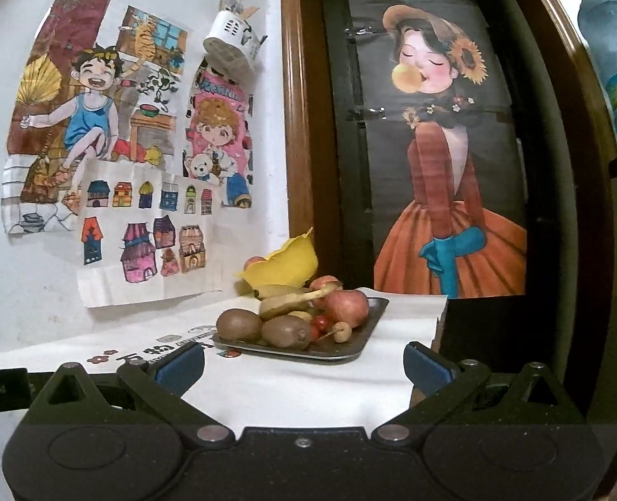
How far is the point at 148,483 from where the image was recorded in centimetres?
3.4

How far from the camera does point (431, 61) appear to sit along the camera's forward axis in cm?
96.4

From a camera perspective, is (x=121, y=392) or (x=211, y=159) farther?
(x=211, y=159)

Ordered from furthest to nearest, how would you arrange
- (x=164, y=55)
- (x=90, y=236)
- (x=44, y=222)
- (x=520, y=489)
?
(x=164, y=55) > (x=90, y=236) > (x=44, y=222) > (x=520, y=489)

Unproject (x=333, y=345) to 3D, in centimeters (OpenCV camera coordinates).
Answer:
(3.2, 11.8, 37.3)

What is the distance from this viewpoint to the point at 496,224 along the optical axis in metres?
0.949

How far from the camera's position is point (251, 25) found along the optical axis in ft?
2.606

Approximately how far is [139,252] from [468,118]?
111.8cm

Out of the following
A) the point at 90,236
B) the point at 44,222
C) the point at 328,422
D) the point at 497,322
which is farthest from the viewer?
the point at 497,322

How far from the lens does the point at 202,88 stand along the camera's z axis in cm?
65.8

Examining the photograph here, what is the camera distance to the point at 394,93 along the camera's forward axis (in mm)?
999

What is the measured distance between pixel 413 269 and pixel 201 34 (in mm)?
976

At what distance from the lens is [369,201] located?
3.388 ft

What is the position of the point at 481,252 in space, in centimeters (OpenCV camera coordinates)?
(60.7, -0.2, 96.3)

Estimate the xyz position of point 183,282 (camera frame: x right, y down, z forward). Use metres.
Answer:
(-0.264, 0.065, 0.613)

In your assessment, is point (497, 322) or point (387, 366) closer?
point (387, 366)

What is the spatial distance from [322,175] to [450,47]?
79.2 centimetres

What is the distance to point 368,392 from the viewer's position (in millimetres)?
247

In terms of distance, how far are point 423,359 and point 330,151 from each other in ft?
3.204

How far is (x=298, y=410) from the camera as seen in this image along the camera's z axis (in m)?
0.226

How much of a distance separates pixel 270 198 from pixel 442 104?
71.5 centimetres

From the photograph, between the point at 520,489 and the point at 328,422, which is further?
the point at 328,422

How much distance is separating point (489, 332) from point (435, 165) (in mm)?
636
